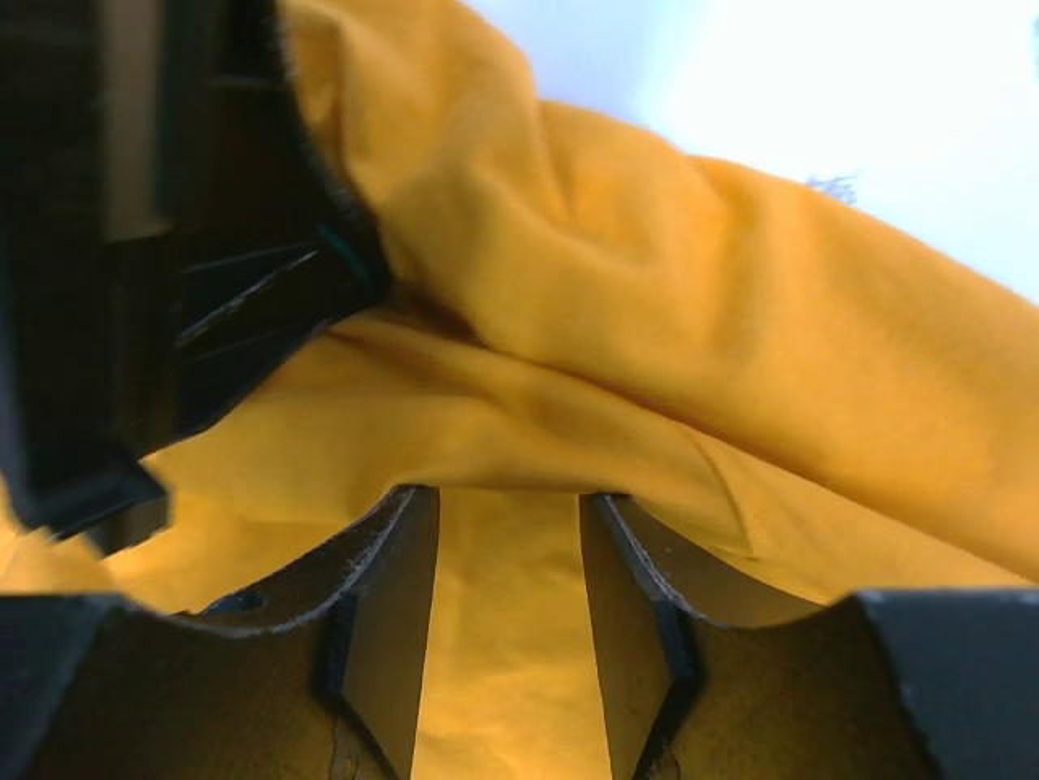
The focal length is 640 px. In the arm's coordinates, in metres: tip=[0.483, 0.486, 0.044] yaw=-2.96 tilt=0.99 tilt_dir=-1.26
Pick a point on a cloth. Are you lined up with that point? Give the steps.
Cloth: pixel (629, 316)
Going straight down, the gripper lands at: (508, 480)
Error right in the image ≈ 0.029 m
Error up in the image ≈ 0.032 m
Image right, in the arm's axes = (cos(yaw), sin(yaw)) = (cos(-2.96), sin(-2.96)) = (-0.984, -0.181)
Image up, in the arm's axes = (-sin(yaw), cos(yaw)) = (0.181, -0.984)
Move = error right × image right + error up × image up = 0.029 × (-0.984, -0.181) + 0.032 × (0.181, -0.984) = (-0.023, -0.037) m
Goal = tip + move = (0.483, 0.486) + (-0.023, -0.037) = (0.460, 0.449) m
Distance to move = √((-0.023)² + (-0.037)²) = 0.044 m
Lined up (within 0.02 m)? 0.044 ≥ 0.02, so no
